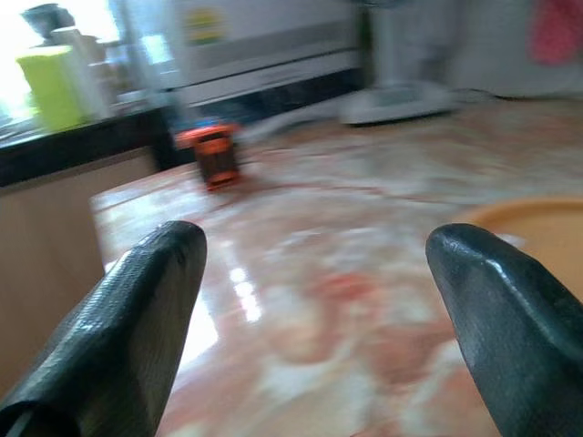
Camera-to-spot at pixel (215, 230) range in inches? ~17.7 inches.
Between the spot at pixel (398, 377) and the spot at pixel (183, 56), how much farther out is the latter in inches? ~28.4 inches.
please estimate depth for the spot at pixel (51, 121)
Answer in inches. ~38.6 inches.
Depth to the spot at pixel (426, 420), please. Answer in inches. ~7.4 inches.
